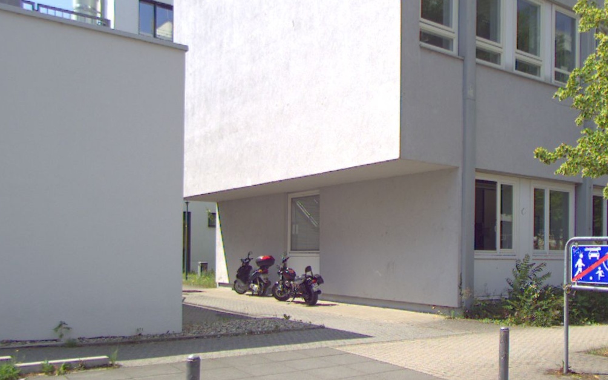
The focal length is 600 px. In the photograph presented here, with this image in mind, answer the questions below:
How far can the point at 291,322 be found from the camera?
10382mm

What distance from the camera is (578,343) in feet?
28.3

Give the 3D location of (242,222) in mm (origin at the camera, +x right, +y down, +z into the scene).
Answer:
(-2138, 1111, 20706)

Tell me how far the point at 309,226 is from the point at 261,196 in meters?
2.73

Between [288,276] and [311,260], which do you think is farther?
[311,260]

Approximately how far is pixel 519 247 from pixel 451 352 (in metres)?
7.26

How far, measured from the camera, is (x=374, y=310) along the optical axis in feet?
43.6

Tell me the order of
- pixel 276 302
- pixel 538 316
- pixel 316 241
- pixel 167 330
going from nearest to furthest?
1. pixel 167 330
2. pixel 538 316
3. pixel 276 302
4. pixel 316 241

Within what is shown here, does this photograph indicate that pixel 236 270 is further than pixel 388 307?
Yes

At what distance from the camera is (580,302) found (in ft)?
40.4

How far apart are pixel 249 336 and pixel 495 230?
7367mm

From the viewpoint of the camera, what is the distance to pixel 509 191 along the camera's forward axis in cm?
1411

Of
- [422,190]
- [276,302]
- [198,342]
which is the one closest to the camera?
[198,342]

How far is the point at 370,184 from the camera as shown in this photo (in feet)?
49.4

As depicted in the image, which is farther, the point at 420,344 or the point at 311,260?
the point at 311,260

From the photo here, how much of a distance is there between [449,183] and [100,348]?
7.97 meters

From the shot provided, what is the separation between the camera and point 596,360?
7.14 m

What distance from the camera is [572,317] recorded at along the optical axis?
11505mm

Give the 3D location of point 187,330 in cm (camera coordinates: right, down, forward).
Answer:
(-181, 211, 922)

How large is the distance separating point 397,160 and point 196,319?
5.09 meters

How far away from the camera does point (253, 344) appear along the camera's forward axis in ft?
26.8

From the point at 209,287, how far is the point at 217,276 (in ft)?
5.14

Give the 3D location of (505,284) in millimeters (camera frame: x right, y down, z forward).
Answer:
(4785, 2156, 13812)
